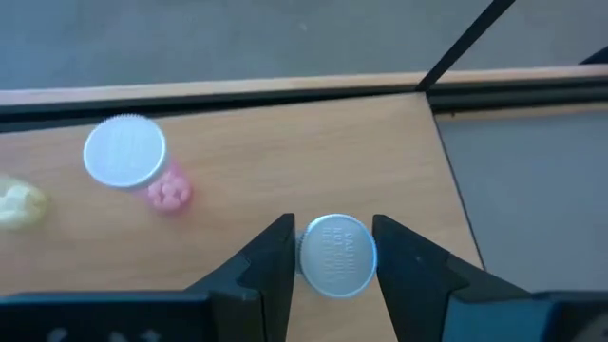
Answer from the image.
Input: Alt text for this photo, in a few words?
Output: Black gripper around a white-capped container
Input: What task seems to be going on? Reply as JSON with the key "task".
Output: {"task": "picking up or placing a white-capped container with the gripper"}
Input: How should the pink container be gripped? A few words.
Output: Gently, around its sides, keeping it upright
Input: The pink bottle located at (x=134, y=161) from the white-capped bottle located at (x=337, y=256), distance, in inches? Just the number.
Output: 2.9
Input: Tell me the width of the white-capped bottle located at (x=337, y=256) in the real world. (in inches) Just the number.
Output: 1.0
